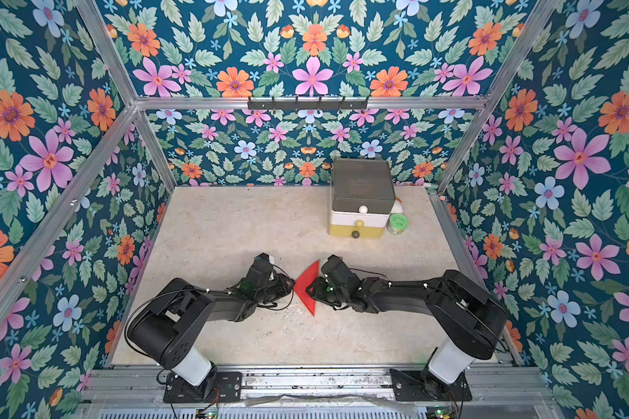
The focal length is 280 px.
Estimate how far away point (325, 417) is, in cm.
71.2
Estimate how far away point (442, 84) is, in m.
0.919
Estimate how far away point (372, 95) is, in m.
0.948
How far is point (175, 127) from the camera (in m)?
1.038
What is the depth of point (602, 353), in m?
0.624
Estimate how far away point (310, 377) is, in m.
0.775
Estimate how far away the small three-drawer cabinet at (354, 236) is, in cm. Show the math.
Physical span ≈ 20.6 cm
Endpoints: (327, 233), (382, 238)
Span in the image = √((382 - 327)² + (238 - 233)²) = 55 px
Distance = focal length × physical span / span in the image = 280 × 20.6 / 55 = 104.9 cm
